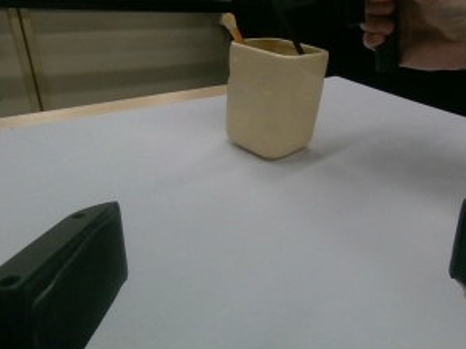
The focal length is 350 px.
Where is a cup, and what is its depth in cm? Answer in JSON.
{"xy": [275, 80], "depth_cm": 32.6}
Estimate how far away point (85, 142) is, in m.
0.369
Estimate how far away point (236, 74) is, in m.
0.350
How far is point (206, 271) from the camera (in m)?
0.231
